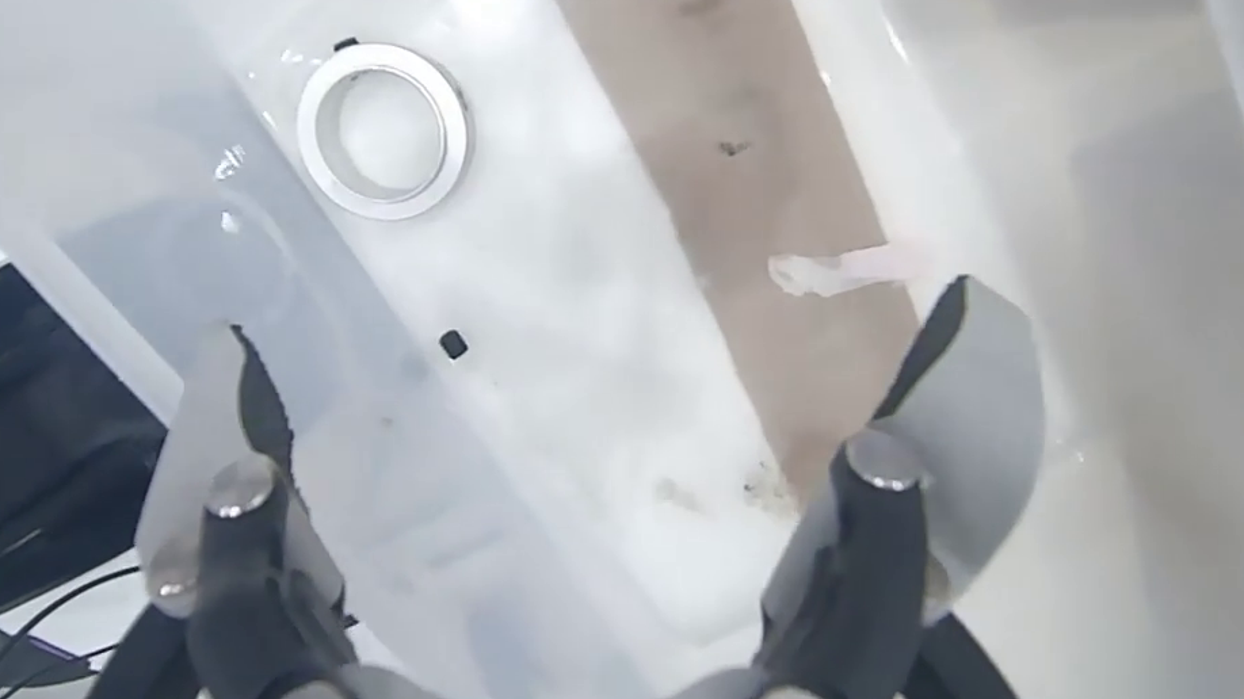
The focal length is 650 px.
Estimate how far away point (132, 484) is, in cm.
71.0
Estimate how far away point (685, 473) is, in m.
0.230
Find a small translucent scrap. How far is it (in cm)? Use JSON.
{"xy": [840, 277], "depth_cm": 20.7}
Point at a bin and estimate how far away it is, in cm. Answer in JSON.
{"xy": [1232, 20], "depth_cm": 10.0}
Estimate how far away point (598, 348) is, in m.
0.215
